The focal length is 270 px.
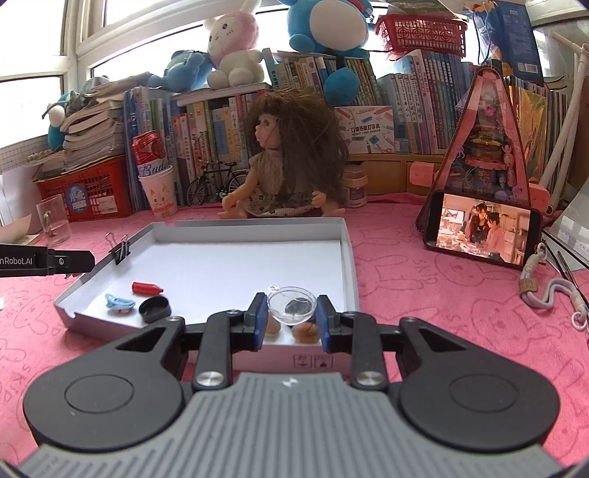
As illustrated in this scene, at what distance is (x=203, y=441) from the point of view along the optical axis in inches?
1.45

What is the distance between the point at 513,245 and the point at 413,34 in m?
0.48

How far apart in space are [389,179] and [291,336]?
41.1 centimetres

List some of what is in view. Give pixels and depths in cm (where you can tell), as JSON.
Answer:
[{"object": "blue clip", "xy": [119, 302], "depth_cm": 24.6}, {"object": "red crayon-like stick", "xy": [147, 287], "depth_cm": 27.5}, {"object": "black cap", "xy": [154, 309], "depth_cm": 24.2}, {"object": "doll", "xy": [287, 161], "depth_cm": 43.8}, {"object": "small clear dish", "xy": [291, 302]}, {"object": "phone", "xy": [482, 229], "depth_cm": 29.3}]

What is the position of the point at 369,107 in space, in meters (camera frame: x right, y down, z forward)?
(0.153, -0.250, 0.485)

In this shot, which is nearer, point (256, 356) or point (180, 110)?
point (256, 356)

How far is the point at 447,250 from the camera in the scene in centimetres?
31.9

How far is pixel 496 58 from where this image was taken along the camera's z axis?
0.40 m

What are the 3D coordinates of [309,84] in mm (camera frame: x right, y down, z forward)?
(38, -324, 531)

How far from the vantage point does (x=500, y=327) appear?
0.19 meters

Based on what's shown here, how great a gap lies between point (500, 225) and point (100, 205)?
82.2 centimetres

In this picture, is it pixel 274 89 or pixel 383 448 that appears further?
pixel 274 89

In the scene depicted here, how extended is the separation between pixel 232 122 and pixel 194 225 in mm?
278

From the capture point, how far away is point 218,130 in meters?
0.57

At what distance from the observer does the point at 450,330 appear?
201 millimetres

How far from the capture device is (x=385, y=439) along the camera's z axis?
37 mm

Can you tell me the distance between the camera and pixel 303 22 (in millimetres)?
454
